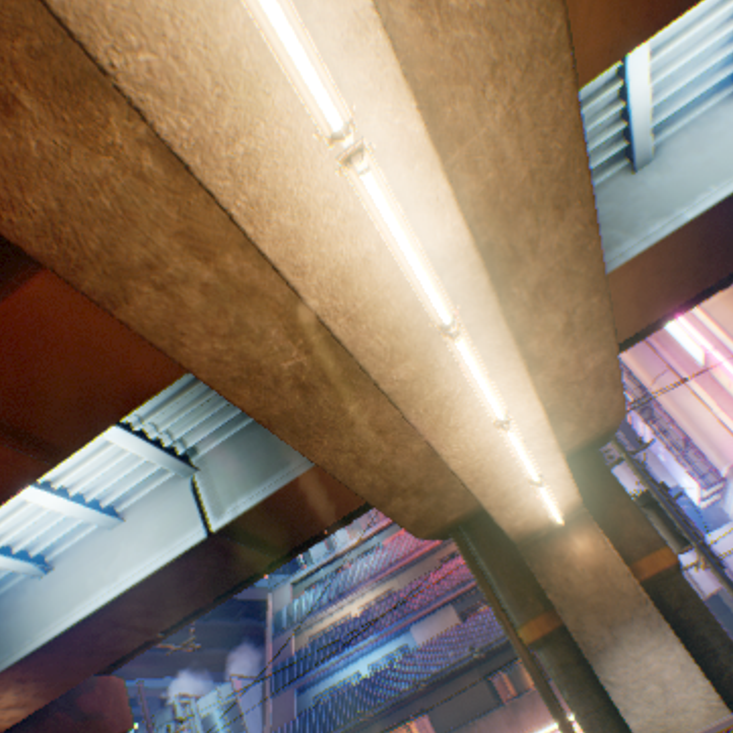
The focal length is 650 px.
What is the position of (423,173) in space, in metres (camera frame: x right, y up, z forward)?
(0.42, 1.43, 5.19)

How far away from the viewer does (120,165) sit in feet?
15.7

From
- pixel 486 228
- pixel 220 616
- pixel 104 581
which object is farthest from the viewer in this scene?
pixel 220 616

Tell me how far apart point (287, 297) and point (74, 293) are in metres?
2.07

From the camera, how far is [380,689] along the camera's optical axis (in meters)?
24.9

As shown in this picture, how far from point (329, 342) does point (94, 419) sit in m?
3.02

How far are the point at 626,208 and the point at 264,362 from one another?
254 inches

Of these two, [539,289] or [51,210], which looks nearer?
[51,210]

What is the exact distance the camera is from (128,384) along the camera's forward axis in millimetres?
7423

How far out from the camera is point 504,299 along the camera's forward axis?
7.84 meters

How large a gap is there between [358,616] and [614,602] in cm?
1975

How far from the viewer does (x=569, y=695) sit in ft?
37.9

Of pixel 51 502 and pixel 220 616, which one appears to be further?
pixel 220 616

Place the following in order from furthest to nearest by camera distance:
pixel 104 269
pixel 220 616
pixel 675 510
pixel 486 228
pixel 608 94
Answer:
pixel 220 616, pixel 675 510, pixel 608 94, pixel 486 228, pixel 104 269

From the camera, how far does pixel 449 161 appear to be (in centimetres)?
605

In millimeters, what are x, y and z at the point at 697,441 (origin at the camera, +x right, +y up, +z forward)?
(12885, -3084, 25880)

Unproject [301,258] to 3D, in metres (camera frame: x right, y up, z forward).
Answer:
(-0.53, 0.82, 5.26)

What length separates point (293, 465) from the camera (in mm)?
10500

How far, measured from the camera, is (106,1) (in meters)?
3.52

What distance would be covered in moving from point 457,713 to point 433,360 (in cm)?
2206

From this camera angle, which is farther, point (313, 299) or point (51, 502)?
point (51, 502)

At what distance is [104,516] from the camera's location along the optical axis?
11035 millimetres

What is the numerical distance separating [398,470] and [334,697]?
2041 cm
